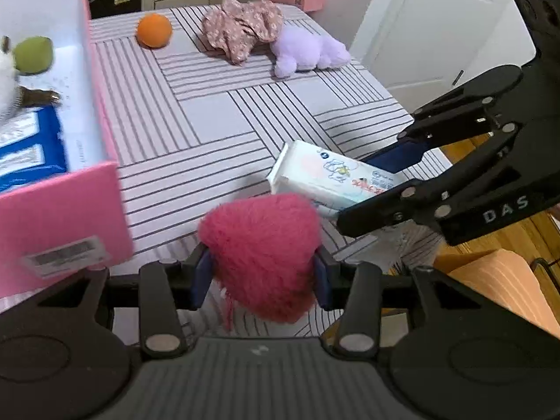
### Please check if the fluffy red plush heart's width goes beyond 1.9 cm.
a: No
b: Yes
b: Yes

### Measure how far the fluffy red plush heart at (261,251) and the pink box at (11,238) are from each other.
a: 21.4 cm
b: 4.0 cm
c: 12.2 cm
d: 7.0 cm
c: 12.2 cm

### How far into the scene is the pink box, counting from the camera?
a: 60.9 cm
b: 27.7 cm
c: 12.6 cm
c: 12.6 cm

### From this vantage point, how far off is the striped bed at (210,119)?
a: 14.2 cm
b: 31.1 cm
b: 31.1 cm

